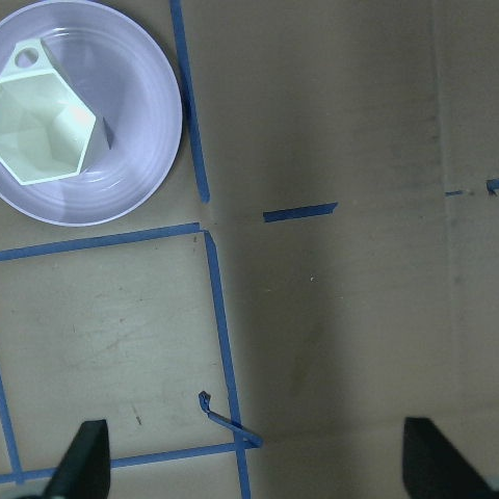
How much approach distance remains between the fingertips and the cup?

Still 295 mm.

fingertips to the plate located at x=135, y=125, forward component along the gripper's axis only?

Approximately 314 mm.

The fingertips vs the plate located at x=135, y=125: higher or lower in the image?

The fingertips are lower in the image.

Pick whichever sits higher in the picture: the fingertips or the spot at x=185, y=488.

In the picture, the fingertips appear higher than the spot at x=185, y=488.

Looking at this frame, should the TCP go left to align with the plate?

Yes.

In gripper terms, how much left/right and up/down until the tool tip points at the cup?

Approximately 180 mm to the left and 139 mm up.

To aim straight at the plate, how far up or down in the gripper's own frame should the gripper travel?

I'd say 145 mm up.

